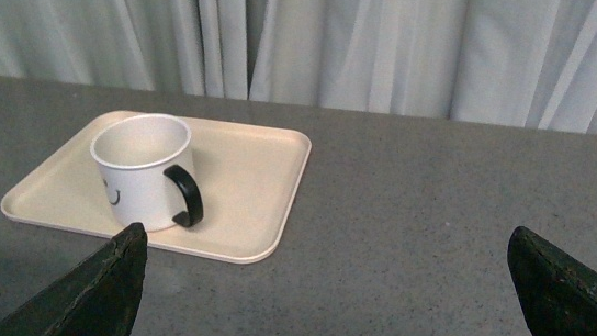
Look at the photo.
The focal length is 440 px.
Operator: To put the handle at the image centre by turning the camera, should the camera turn left or right?
Robot: left
Operator: In top-left-origin pixel coordinates, is the y of the handle minus the y of the mug positive or negative?
Robot: positive
